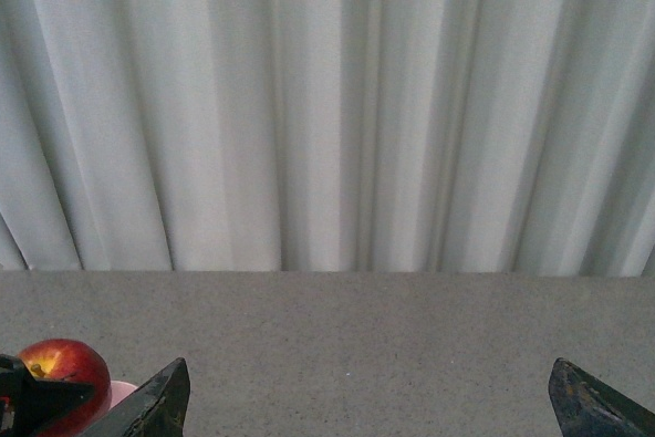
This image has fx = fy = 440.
the apple left-right relation to gripper: left
axial distance tip to the apple: 18 cm
